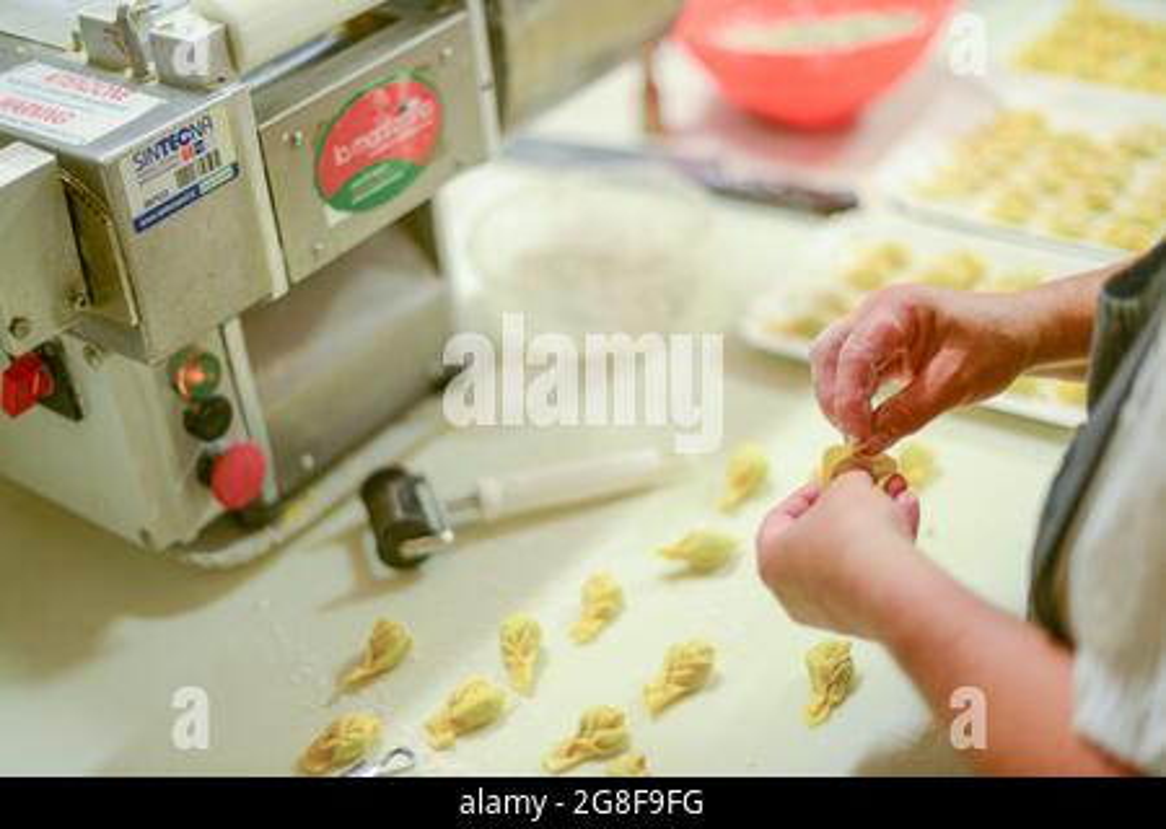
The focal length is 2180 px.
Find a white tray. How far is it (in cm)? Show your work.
Location: (923, 247)
Edges: (786, 273), (1092, 268)
Apparent size = √((1092 − 786)² + (273 − 268)²) = 306 px
Physical size ≈ 30.0 cm
Distance from the camera = focal length × physical size ÷ apparent size = 2180 × 30.0 ÷ 306 = 213.7 cm
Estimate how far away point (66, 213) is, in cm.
154.7
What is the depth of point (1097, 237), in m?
2.125
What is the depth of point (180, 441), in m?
1.747
